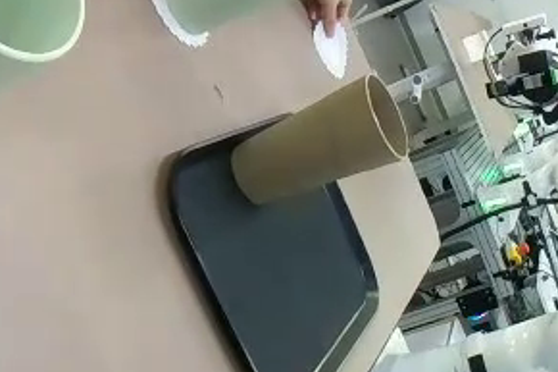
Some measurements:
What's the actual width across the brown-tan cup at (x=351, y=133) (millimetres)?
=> ~70 millimetres
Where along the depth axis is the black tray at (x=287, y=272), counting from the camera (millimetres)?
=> ~693 millimetres
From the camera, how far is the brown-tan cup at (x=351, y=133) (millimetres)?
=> ~601 millimetres
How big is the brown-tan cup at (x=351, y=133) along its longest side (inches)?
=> ~6.6 inches
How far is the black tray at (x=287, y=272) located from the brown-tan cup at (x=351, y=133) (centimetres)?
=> ~16.8 centimetres
